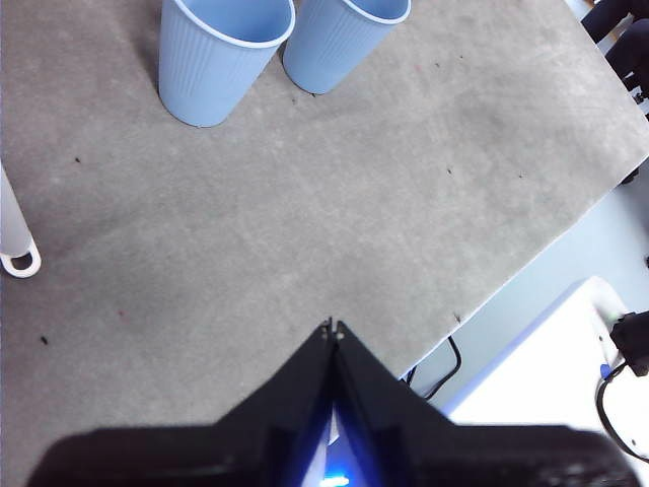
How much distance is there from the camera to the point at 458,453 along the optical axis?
0.053m

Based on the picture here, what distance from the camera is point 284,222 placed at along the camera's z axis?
372 millimetres

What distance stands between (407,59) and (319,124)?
175 millimetres

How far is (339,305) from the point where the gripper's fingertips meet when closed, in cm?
23.5

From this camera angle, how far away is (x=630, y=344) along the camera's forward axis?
49.1 cm

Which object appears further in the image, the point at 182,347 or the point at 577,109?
the point at 577,109

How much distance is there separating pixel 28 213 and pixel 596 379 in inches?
20.69

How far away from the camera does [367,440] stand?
78mm

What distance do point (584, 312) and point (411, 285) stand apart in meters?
0.236

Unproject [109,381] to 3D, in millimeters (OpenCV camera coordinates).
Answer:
(-131, 81, 272)

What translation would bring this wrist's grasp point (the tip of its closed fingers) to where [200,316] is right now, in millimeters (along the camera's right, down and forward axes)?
(-89, 22, 179)

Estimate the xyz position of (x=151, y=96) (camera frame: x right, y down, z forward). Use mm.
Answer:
(-140, -114, 359)

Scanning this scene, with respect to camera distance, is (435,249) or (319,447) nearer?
(319,447)

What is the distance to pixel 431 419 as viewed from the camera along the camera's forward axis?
0.078 meters

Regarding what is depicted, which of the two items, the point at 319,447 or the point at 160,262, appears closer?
the point at 319,447

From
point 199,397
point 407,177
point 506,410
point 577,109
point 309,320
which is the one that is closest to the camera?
point 199,397

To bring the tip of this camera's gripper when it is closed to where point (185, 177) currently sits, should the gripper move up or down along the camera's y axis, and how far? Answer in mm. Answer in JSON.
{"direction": "up", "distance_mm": 77}

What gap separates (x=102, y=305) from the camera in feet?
0.938

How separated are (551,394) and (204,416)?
0.330m

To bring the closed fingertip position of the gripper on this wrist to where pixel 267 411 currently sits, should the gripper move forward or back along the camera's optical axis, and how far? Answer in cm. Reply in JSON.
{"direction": "back", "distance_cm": 5.0}

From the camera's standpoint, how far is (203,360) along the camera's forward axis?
0.302 meters

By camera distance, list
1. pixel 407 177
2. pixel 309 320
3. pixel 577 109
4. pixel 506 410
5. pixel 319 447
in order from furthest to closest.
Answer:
pixel 577 109 > pixel 407 177 > pixel 506 410 > pixel 309 320 > pixel 319 447

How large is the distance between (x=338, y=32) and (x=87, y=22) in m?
0.194

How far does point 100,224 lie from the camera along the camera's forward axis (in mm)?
304

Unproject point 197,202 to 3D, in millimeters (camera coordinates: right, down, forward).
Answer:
(-100, -31, 343)

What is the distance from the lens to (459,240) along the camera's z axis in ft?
1.513

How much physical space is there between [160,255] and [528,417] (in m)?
0.347
